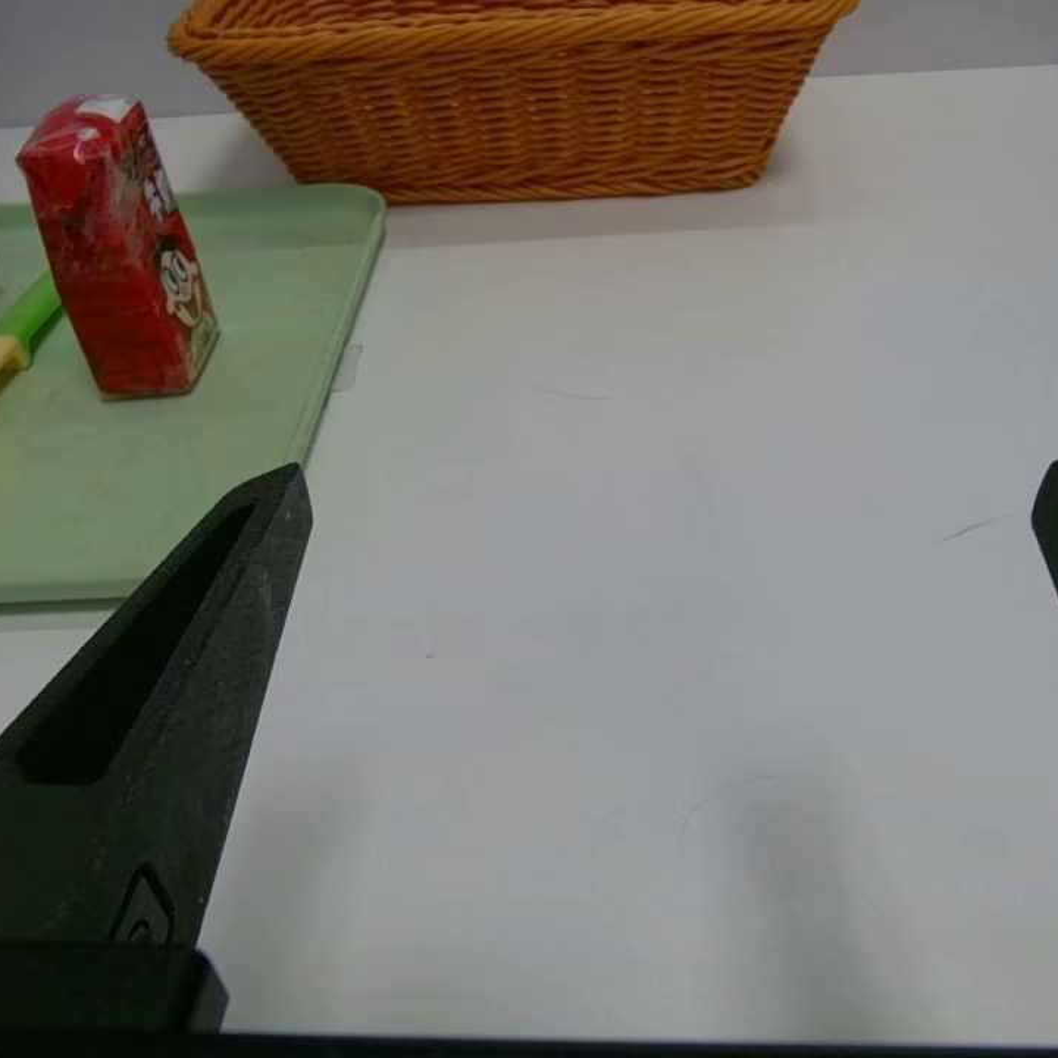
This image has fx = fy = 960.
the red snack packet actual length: 9.6 centimeters
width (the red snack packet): 4.9 centimeters
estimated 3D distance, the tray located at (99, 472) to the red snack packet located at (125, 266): 6.7 centimeters
